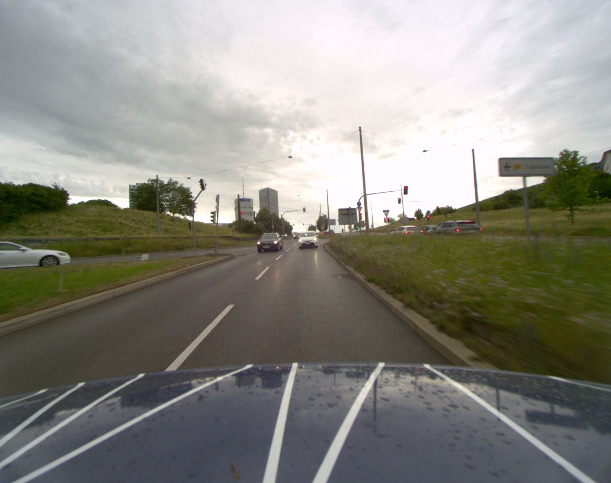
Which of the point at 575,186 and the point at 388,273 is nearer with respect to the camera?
the point at 388,273

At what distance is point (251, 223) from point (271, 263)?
184 ft

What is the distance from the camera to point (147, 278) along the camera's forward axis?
365 inches

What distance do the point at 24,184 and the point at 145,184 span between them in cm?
2231

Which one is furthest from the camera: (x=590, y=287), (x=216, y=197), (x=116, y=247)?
(x=116, y=247)

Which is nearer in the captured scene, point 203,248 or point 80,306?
point 80,306

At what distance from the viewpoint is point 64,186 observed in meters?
41.7

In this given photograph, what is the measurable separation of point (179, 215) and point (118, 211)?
13315mm

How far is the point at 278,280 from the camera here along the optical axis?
8.88m

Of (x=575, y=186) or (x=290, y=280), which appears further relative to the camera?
(x=575, y=186)

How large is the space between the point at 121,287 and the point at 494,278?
9.61m

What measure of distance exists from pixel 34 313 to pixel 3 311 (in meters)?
0.64

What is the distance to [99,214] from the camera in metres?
42.6

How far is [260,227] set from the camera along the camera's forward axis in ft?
242

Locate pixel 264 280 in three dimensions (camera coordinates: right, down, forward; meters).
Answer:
(-1.50, 1.38, 9.02)

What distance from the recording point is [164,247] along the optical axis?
25.6 metres

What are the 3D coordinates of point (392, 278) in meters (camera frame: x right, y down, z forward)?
(2.10, 0.91, 6.42)

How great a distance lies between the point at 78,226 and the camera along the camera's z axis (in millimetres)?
35862

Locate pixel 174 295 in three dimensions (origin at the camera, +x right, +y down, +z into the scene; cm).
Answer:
(-379, 154, 724)

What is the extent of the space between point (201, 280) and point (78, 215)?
144ft

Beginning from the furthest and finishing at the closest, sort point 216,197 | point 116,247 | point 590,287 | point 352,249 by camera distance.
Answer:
point 116,247, point 216,197, point 352,249, point 590,287

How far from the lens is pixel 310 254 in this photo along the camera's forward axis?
18086mm

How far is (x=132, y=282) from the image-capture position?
825 cm
